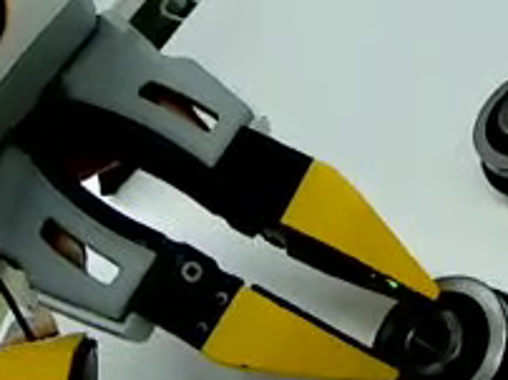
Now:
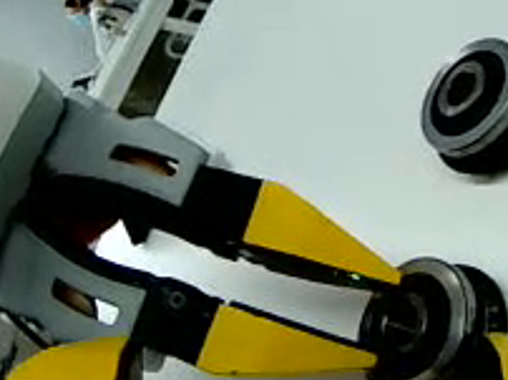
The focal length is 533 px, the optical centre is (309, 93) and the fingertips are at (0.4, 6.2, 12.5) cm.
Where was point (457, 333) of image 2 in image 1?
[493, 363]
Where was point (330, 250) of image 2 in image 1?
[372, 249]
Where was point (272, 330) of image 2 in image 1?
[294, 325]
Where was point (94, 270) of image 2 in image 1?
[96, 217]
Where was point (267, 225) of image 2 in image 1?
[309, 208]
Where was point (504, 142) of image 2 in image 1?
out of view
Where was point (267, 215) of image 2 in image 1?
[311, 197]
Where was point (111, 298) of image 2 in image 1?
[112, 253]
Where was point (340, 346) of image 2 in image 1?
[361, 353]
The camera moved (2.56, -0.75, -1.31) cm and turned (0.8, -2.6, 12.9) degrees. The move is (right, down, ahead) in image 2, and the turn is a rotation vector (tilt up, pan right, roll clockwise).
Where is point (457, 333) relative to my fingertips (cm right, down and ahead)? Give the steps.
Same point in image 1: (493, 363)
Lens distortion: too large to triangulate
Depth by eye ~ 12.0 cm
Right of the camera ~ 3.7 cm
Down from the camera ~ 6.0 cm
From the fingertips = (right, down, depth) - fingertips = (3.7, 6.0, 12.0) - (0.4, 6.2, 12.5) = (3.3, -0.2, -0.5) cm
Between the fingers? maybe
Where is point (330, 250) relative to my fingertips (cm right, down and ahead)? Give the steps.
Same point in image 1: (372, 249)
Lens distortion: small
Without the rotation = (372, 249) rotated by (-0.8, 2.6, -12.9) degrees = (431, 237)
Disparity in x = 431 - 330 = 101 px
Pixels from centre = 431 - 309 = 122 px
Depth = (focal length * move right - pixels from centre * move ahead) / disparity = (533 * 2.56 - 122 * (-1.31)) / 101 = (1364.48 - (-159.82)) / 101 = 1524.3 / 101 = 15.1 cm
Right of the camera = (x - centre x) * depth / focal length = (330 - 309) * 15.1 / 533 = 0.6 cm
Down from the camera = (y - centre y) * depth / focal length = (250 - 93) * 15.1 / 533 = 4.4 cm
From the fingertips = (right, down, depth) - fingertips = (0.6, 4.4, 15.1) - (0.4, 6.2, 12.5) = (0.2, -1.8, 2.6) cm
Between the fingers? no
